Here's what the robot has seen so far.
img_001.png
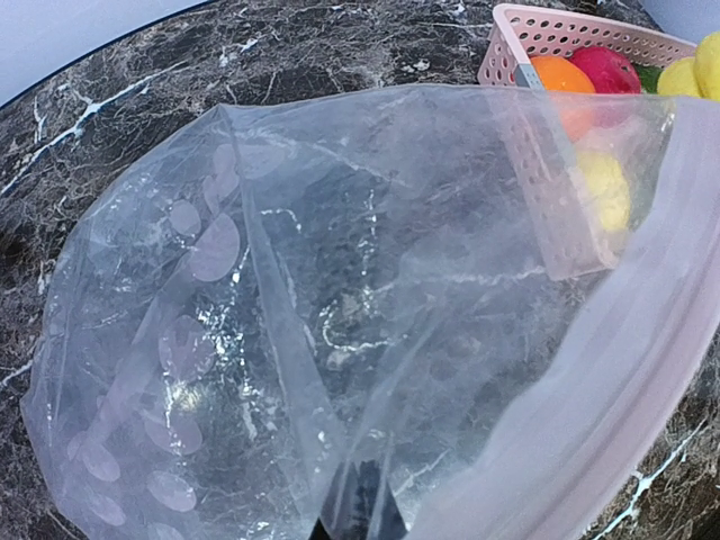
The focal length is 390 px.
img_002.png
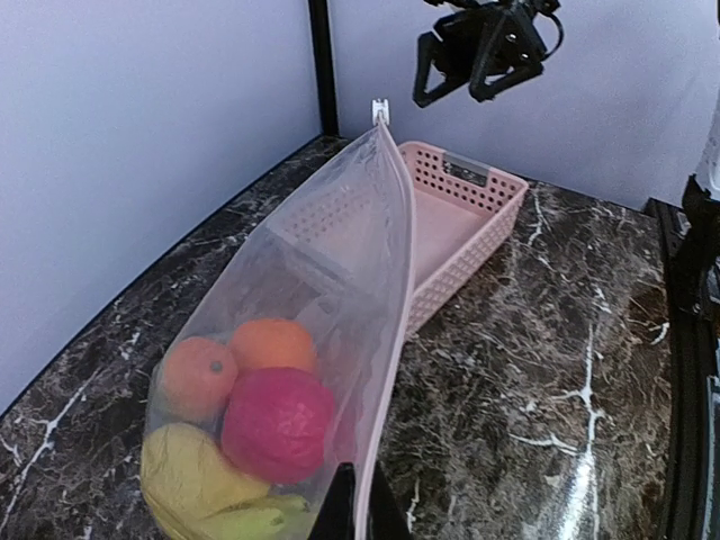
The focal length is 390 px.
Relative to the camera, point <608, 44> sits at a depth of 478 millimetres.
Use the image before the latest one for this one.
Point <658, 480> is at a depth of 230 millimetres.
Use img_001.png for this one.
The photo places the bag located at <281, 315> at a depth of 255 millimetres.
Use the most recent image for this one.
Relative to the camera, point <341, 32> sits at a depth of 717 millimetres.
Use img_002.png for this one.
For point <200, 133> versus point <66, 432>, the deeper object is point <200, 133>.
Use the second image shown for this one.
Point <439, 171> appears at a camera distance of 578 millimetres.
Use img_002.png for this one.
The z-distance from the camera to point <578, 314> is 414 millimetres.
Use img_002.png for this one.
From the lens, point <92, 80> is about 382 millimetres away.
